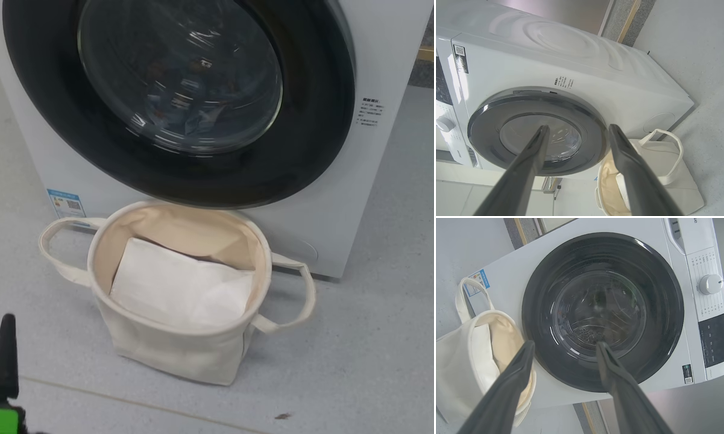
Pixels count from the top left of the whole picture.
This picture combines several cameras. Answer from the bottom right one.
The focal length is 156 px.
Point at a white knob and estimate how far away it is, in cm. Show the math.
Position in the image: (710, 283)
Edge pixels: (698, 285), (722, 283)
Apparent span = sqrt((722 - 698)^2 + (285 - 283)^2) = 24 px
Actual span ≈ 6.1 cm
Depth = focal length * actual span / apparent span = 156 * 6.1 / 24 = 39.6 cm
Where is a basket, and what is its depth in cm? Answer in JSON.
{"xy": [451, 370], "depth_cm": 36.9}
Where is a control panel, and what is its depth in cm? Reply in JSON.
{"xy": [714, 345], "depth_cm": 45.9}
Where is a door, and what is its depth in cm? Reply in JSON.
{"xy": [663, 313], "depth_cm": 43.0}
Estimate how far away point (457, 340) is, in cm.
36.0
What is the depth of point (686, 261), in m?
0.416
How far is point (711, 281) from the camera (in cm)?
40.5
